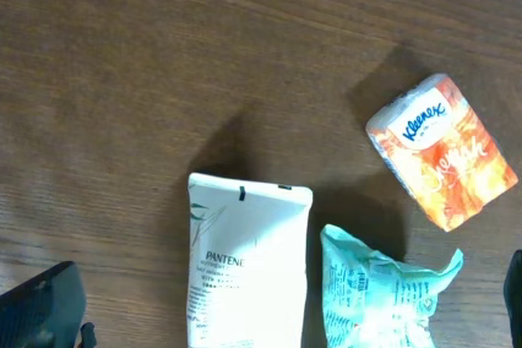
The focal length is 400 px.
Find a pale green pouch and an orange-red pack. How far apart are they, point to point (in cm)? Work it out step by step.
Pale green pouch: at (380, 292), depth ≈ 20.4 cm
Orange-red pack: at (435, 145), depth ≈ 21.6 cm
Gap across the image ≈ 8.2 cm
Depth gap = 21.6 - 20.4 = 1.2 cm
Total distance = √(gap across the image² + depth gap²) = √(8.2² + 1.2²) = 8.3 cm
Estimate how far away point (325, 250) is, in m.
0.224
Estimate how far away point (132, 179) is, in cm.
22.7
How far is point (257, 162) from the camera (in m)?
0.234
